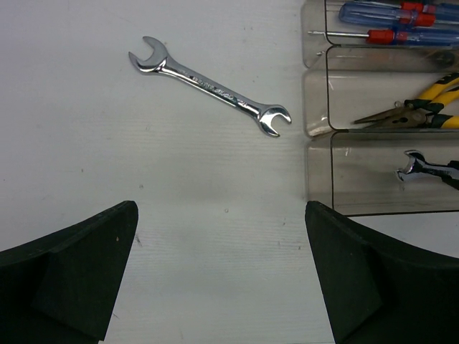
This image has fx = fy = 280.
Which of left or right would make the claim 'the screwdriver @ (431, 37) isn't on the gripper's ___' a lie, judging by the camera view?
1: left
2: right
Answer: 2
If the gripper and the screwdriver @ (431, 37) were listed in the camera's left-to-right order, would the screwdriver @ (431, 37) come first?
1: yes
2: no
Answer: 2
